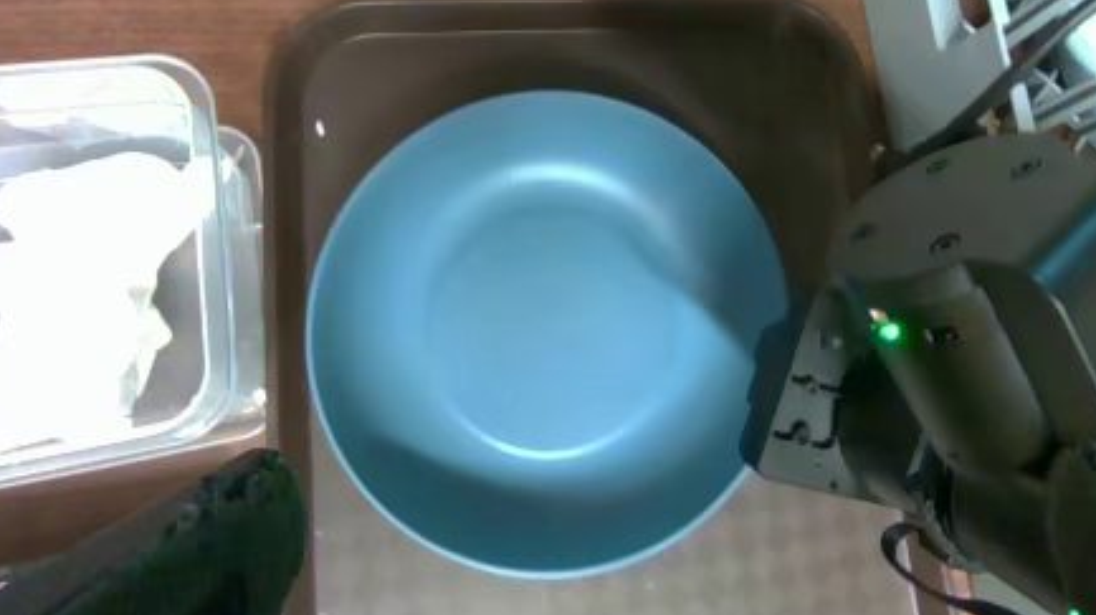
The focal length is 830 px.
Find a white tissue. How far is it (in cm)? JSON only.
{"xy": [97, 218], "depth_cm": 32.7}
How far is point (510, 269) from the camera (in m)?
0.38
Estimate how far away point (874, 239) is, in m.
0.19
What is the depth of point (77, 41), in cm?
37.4
